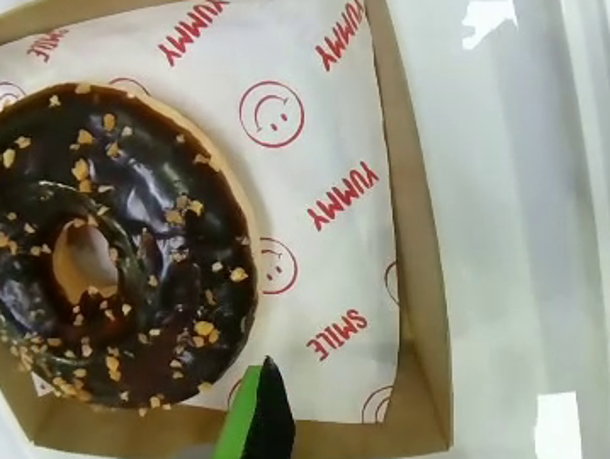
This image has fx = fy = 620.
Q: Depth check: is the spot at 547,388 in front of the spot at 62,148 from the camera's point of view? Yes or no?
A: No.
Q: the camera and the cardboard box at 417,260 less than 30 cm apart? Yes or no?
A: Yes.
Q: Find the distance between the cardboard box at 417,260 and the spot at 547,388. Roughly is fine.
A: 6 cm.
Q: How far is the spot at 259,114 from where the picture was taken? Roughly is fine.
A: 16 cm.
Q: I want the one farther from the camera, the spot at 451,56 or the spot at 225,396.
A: The spot at 225,396.
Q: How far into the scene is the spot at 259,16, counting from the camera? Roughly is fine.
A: 15 cm.
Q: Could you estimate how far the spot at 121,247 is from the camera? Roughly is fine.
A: 15 cm.
